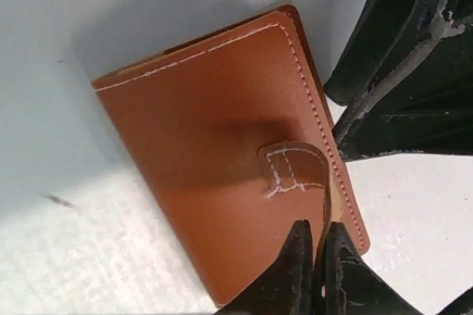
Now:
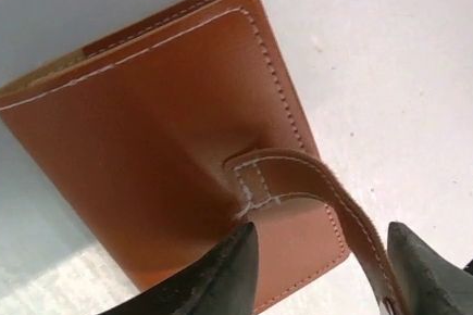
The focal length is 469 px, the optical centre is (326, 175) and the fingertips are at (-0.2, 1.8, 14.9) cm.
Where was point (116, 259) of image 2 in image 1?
[172, 225]
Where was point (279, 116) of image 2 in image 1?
[307, 115]
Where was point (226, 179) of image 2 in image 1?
[259, 163]
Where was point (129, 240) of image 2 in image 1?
[181, 208]
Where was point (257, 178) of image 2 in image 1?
[285, 166]
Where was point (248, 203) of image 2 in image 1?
[277, 187]
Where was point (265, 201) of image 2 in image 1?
[292, 187]
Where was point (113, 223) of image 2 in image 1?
[170, 191]
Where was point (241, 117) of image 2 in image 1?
[275, 112]
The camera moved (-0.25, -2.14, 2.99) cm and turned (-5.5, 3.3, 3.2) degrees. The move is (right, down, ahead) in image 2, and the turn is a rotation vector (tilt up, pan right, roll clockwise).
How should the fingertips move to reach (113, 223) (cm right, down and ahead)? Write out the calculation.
Match in image 1: (170, 191)
Lens distortion: small
Corrected for the turn = (170, 191) rotated by (5.5, -3.3, -3.2) degrees = (139, 155)
Parallax in y = 155 − 223 = -68 px
Pixels from centre = 155 − 175 = -20 px
Depth = (focal length × move down − pixels from centre × move ahead) / parallax = (469 × (-2.14) − (-20) × 2.99) / (-68) = (-1003.66 − (-59.8)) / (-68) = -943.86 / (-68) = 13.9 cm
Right of the camera = (x − centre x) × depth / focal length = (113 − 326) × 13.9 / 469 = -6.3 cm
Down from the camera = (y − centre y) × depth / focal length = (223 − 175) × 13.9 / 469 = 1.4 cm
From the fingertips = (right, down, depth) − fingertips = (-6.3, 1.4, 13.9) − (-0.2, 1.8, 14.9) = (-6.1, -0.4, -1.0) cm
Would closing now pinch that exact spot? no
